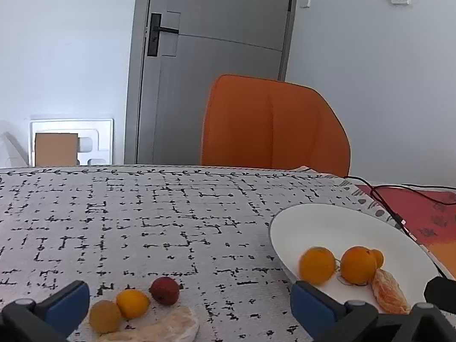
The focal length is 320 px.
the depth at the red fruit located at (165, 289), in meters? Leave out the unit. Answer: 0.252
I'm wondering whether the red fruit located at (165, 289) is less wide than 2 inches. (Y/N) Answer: Y
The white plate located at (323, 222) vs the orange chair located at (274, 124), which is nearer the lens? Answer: white plate
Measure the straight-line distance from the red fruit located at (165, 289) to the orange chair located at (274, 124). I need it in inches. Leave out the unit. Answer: 27.8
